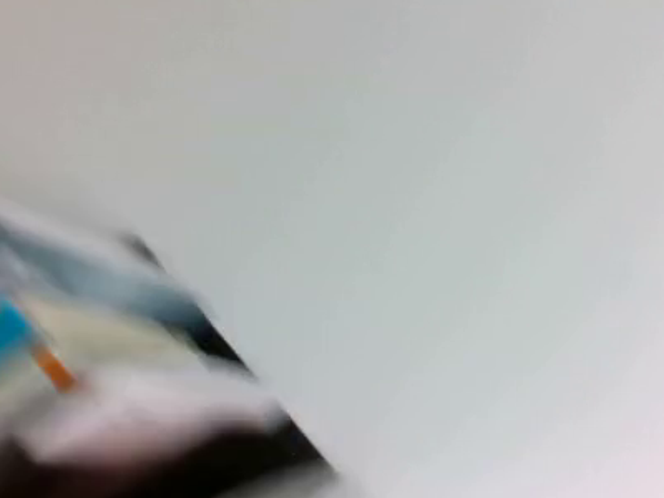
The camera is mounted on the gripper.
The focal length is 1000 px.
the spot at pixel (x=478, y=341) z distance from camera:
0.454 m
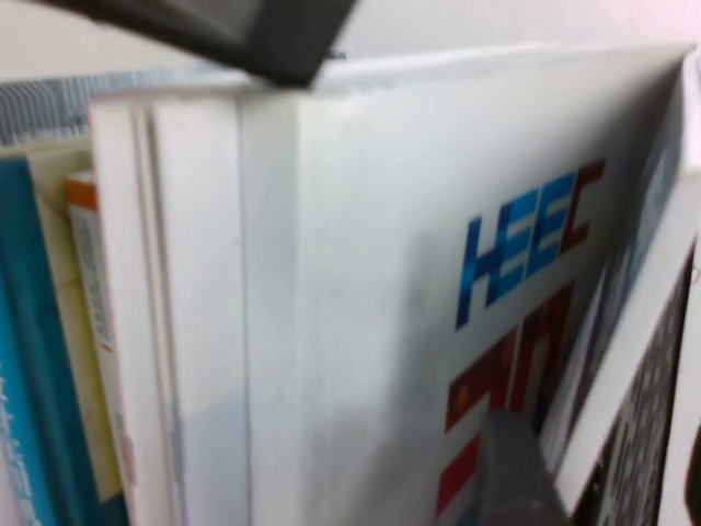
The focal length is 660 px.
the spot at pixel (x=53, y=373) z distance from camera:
0.202 m
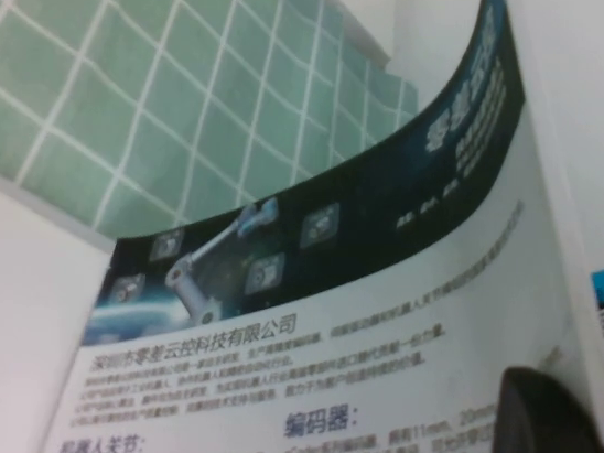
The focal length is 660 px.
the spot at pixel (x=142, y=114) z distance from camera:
0.339 m
